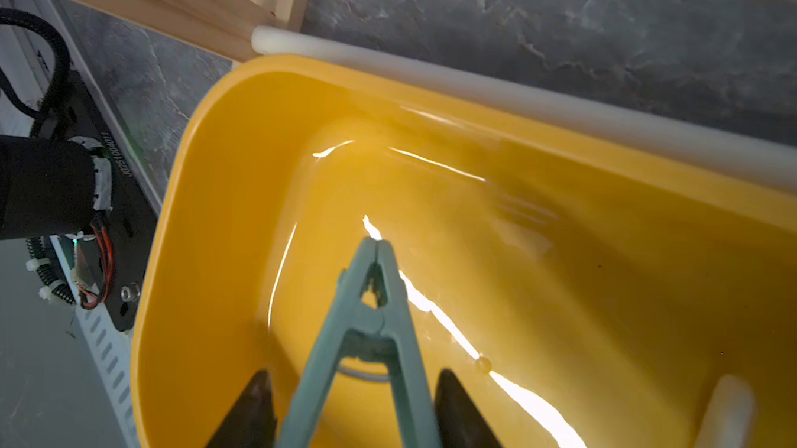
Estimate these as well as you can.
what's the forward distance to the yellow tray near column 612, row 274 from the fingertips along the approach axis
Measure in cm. About 4.4 cm, forward only.
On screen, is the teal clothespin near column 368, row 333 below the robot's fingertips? No.
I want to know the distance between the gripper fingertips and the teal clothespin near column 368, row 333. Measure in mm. I estimate 19 mm.
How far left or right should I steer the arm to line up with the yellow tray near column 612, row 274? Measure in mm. My estimate is 88 mm right.
